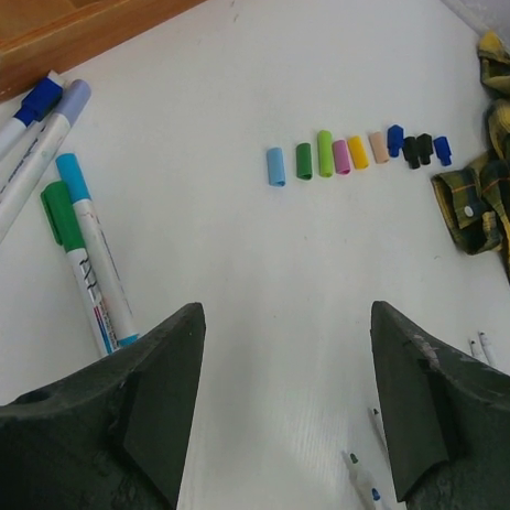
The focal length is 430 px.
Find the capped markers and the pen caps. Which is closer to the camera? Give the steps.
Capped markers: pixel (88, 246), depth ~ 25.0 cm
Pen caps: pixel (358, 155), depth ~ 40.5 cm
Comparison: 25.0 < 40.5
Answer: capped markers
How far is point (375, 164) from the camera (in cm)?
42.6
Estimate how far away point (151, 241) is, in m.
0.28
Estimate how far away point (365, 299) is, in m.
0.37
